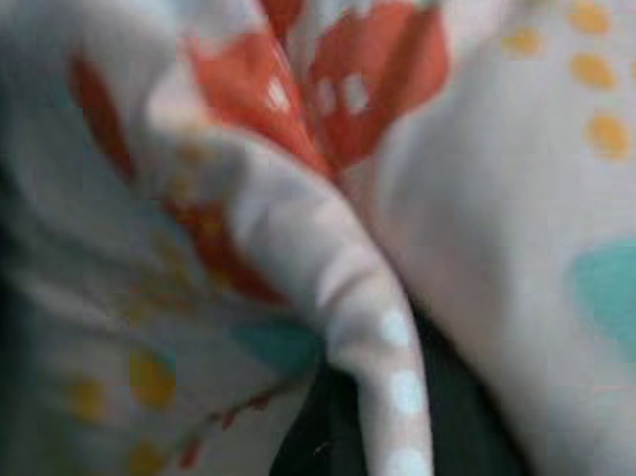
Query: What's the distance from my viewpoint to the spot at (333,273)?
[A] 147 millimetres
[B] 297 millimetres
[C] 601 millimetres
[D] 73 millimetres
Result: [D] 73 millimetres
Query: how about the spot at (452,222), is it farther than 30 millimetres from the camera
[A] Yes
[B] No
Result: [A] Yes
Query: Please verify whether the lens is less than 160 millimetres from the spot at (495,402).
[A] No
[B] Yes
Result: [B] Yes
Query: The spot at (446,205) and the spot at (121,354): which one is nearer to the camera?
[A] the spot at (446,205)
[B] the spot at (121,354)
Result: [A] the spot at (446,205)
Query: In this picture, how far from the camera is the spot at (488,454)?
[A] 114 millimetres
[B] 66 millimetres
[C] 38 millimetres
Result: [B] 66 millimetres
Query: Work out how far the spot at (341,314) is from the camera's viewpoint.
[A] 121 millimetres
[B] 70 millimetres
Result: [B] 70 millimetres
